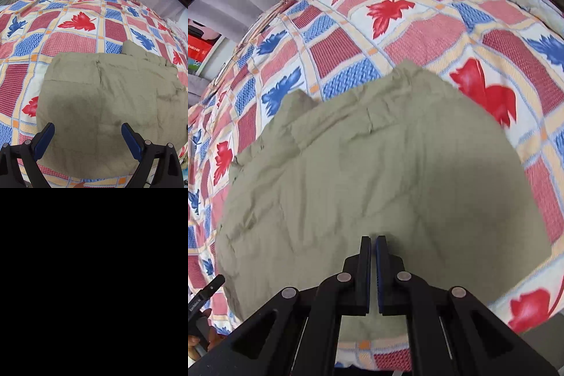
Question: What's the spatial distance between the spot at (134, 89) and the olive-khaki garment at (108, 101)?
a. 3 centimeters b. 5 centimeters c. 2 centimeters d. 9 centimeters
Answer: b

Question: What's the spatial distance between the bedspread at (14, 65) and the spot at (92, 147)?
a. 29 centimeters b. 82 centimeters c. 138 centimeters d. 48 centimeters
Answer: a

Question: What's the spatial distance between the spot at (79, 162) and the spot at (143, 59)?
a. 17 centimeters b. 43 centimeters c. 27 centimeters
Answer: c

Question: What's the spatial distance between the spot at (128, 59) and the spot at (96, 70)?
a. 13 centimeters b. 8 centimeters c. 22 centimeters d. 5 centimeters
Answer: b

